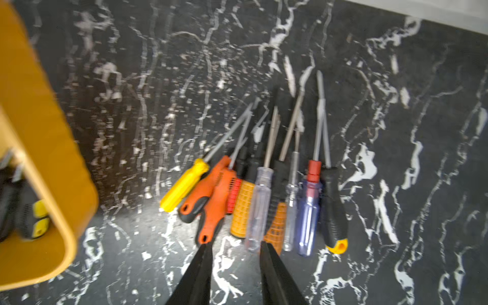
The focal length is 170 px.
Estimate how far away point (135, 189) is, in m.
0.213
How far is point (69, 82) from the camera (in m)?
0.206
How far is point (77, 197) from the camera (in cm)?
16.0
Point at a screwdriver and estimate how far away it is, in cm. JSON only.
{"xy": [187, 181], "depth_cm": 19.3}
